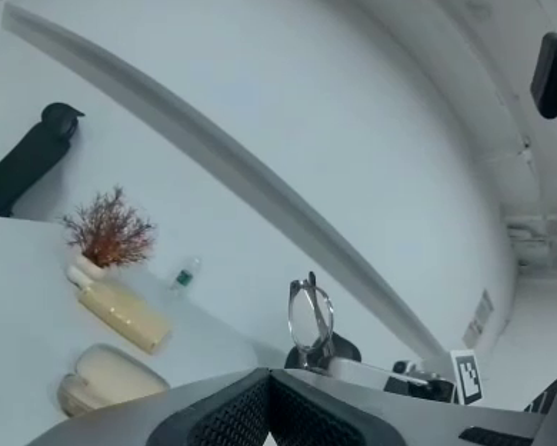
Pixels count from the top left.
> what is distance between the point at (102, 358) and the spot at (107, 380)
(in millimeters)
About 41 millimeters apart.
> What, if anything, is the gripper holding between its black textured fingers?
The gripper does not appear to be holding anything, as its fingers are closed together.
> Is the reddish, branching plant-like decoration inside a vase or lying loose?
Inside a vase
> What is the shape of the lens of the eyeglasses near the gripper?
Rounded, roughly oval
